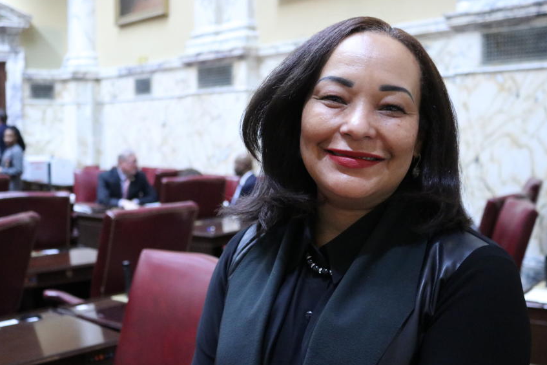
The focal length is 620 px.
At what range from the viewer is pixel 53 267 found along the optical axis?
310 centimetres

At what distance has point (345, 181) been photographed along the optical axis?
3.92 feet

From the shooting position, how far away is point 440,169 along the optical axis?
4.02 feet

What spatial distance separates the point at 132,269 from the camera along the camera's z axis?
3128 mm

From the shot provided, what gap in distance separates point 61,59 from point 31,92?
84cm

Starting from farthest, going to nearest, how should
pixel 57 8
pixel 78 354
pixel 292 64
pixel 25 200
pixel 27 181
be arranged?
pixel 57 8
pixel 27 181
pixel 25 200
pixel 78 354
pixel 292 64

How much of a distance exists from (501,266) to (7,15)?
1125 centimetres

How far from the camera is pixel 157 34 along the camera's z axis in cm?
948

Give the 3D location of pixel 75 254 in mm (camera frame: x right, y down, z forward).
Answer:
(-1110, 405, 3510)

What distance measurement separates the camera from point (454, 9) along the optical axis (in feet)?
19.1

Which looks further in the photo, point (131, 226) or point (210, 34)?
point (210, 34)

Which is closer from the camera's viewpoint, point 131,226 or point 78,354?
point 78,354

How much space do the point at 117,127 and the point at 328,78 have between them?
9455 millimetres

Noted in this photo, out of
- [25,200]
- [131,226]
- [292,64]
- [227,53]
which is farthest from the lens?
[227,53]

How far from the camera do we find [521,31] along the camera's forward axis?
4.85 meters

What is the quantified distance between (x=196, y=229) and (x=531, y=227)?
239 cm

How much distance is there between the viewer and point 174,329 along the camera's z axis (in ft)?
6.27

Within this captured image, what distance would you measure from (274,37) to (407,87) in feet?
22.0

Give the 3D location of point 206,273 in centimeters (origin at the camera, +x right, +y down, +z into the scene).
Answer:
(-21, 28, 191)

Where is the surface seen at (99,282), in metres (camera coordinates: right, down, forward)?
(-0.84, 0.48, 3.02)

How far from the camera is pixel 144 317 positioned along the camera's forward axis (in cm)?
196

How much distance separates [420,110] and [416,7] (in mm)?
5328

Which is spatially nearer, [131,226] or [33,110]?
[131,226]
